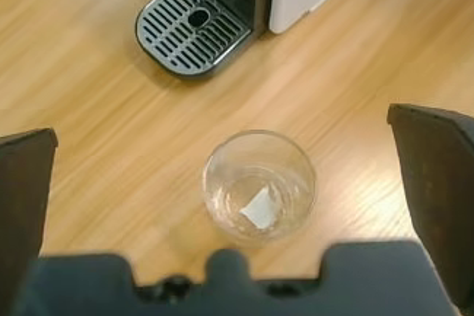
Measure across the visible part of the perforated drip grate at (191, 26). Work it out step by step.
Actual size ≈ 7.4 cm
Edge pixels: (159, 63), (216, 0)
Size in the image = √((216 - 159)² + (63 - 0)²) = 85 px
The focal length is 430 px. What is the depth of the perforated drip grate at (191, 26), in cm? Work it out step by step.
Depth = focal length · actual size / size in the image = 430 · 7.4 / 85 = 37.4 cm
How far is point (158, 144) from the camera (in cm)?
36.5
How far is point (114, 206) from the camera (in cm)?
35.2
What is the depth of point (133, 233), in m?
0.34
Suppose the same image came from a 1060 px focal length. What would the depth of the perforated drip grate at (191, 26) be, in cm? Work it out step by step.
Depth = focal length · actual size / size in the image = 1060 · 7.4 / 85 = 92.3 cm
